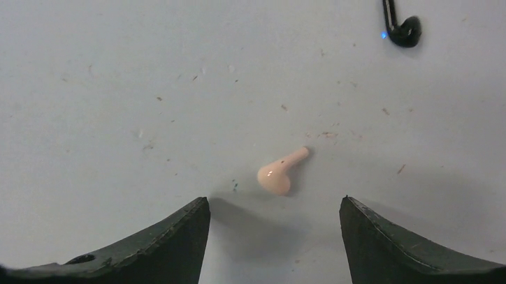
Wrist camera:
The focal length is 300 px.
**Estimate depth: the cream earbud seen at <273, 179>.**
16.1 centimeters.

